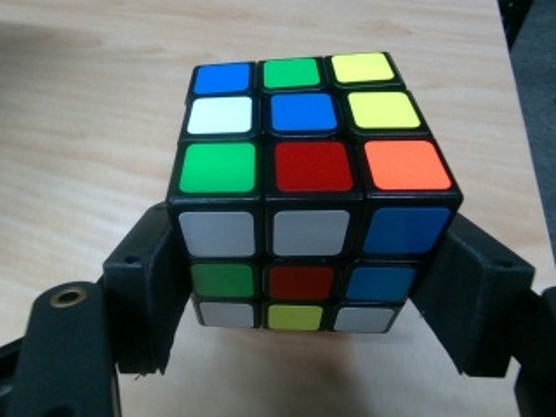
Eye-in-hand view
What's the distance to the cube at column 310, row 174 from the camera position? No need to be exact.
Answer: 7 cm
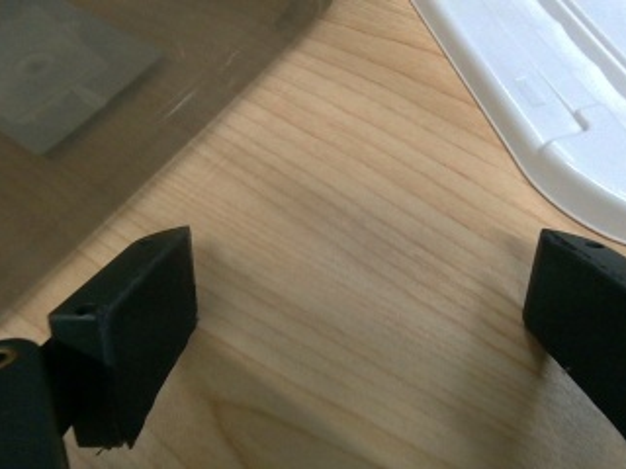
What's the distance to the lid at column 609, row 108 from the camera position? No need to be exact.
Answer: 12 cm
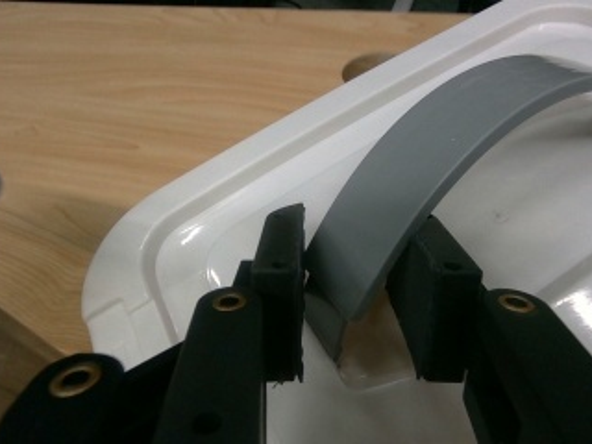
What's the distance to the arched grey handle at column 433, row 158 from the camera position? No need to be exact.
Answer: 8 cm
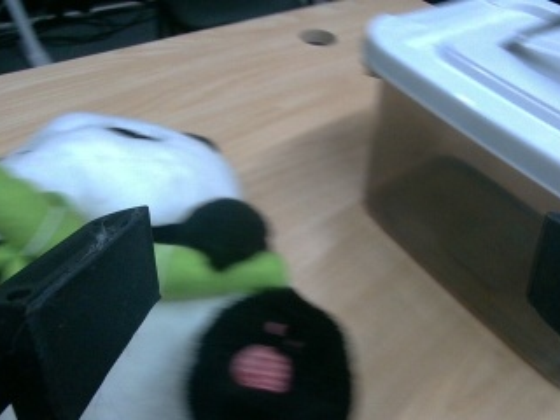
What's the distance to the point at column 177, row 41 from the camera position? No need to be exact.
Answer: 46 cm
